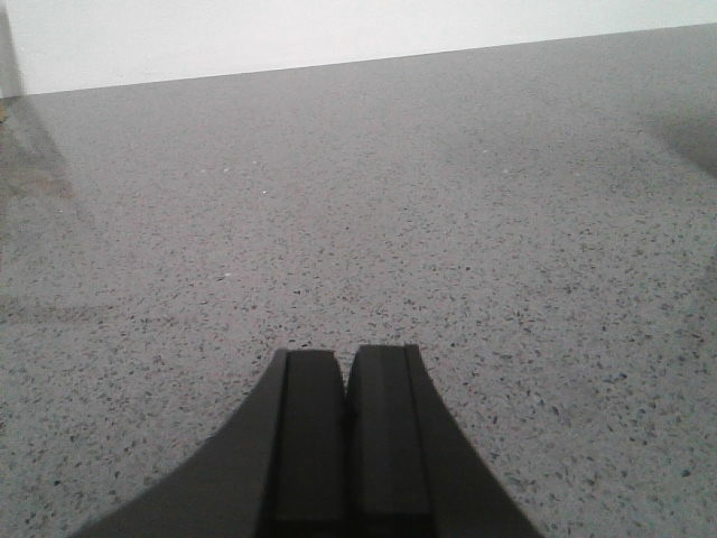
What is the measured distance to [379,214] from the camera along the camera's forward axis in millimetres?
333

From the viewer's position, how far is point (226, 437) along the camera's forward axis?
8.1 cm

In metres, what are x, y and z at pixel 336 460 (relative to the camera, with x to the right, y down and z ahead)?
(-0.001, 0.031, 0.081)

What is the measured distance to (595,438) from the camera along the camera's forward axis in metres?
0.190

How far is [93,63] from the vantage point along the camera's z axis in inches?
25.27

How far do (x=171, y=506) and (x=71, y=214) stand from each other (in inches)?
13.89

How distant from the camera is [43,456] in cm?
20.6

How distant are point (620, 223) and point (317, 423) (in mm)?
263

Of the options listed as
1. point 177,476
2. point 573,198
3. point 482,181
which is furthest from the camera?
point 482,181

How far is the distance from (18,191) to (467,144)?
33.6 cm

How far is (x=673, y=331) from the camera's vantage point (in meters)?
0.229

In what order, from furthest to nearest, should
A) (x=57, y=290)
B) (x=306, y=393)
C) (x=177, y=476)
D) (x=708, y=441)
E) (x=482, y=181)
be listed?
(x=482, y=181) → (x=57, y=290) → (x=708, y=441) → (x=306, y=393) → (x=177, y=476)

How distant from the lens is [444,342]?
0.236 meters

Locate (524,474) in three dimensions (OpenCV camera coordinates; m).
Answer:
(0.059, 0.075, 0.181)

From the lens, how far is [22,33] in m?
0.624

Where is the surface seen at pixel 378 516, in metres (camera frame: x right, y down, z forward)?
(0.004, 0.033, 0.068)

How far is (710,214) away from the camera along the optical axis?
298mm

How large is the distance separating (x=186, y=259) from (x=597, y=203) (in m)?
0.236

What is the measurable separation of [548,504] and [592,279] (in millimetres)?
123

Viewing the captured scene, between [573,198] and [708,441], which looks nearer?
[708,441]

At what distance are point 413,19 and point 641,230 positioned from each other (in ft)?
1.361

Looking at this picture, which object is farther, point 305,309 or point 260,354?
point 305,309

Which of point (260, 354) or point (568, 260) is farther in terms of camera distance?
point (568, 260)
